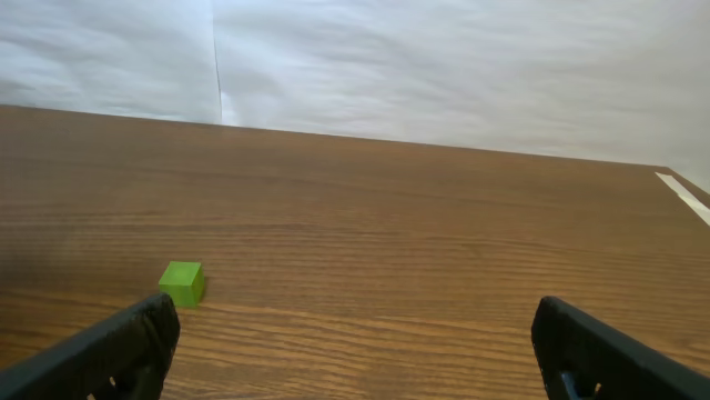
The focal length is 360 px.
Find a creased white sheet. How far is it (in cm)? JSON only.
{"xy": [104, 57], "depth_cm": 57.5}
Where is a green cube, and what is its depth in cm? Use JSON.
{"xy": [181, 283], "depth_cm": 29.6}
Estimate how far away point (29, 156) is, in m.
0.488
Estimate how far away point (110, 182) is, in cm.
45.2
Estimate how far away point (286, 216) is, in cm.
42.9
